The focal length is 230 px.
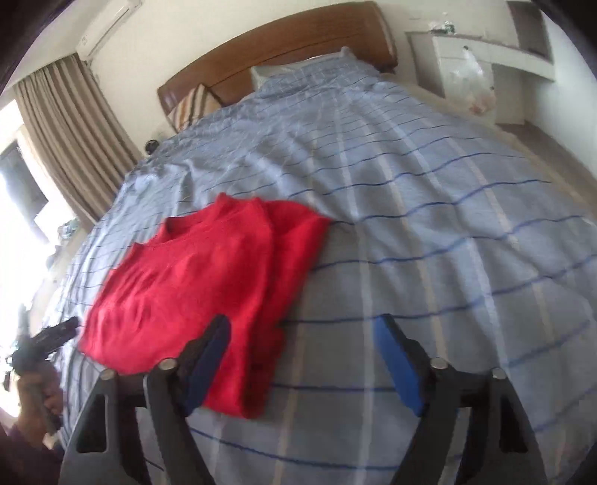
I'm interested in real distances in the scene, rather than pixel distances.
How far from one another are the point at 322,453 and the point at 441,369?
0.092m

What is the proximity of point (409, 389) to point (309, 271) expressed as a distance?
0.142 m

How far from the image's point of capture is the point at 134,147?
1791 mm

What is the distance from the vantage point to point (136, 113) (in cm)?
148.2

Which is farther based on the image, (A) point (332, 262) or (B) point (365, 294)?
(A) point (332, 262)

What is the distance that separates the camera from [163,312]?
0.634 feet

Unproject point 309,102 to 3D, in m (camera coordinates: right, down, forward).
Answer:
(0.030, -0.566, 0.706)

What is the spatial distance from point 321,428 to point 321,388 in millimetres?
27

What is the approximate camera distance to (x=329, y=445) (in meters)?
0.101

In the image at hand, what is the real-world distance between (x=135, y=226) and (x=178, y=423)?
59.2 cm

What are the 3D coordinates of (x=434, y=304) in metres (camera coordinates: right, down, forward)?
(0.094, 0.034, 0.141)

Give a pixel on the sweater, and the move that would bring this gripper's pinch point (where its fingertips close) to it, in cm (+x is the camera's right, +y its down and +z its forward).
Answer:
[194,284], offset (-10.2, -1.0, 7.0)

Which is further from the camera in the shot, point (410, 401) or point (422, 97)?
point (422, 97)

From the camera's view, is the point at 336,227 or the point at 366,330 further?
the point at 336,227

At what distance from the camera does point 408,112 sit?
0.335 m

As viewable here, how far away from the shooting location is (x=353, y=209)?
226mm

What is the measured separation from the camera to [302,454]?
0.100m

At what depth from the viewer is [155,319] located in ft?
0.632
